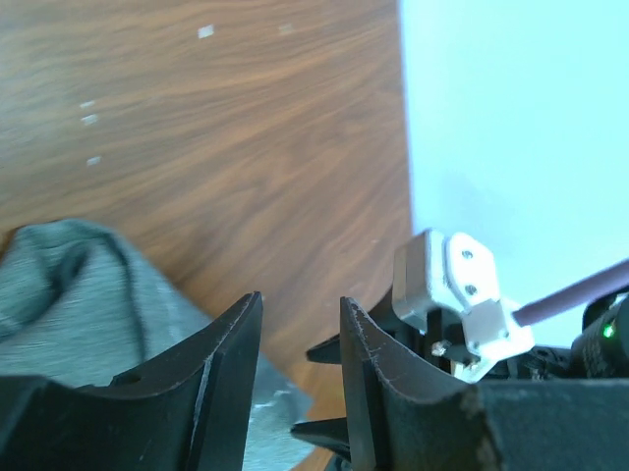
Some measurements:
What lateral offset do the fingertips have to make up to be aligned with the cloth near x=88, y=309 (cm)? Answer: left: 8.7
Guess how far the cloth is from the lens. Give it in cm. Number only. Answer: 15.5
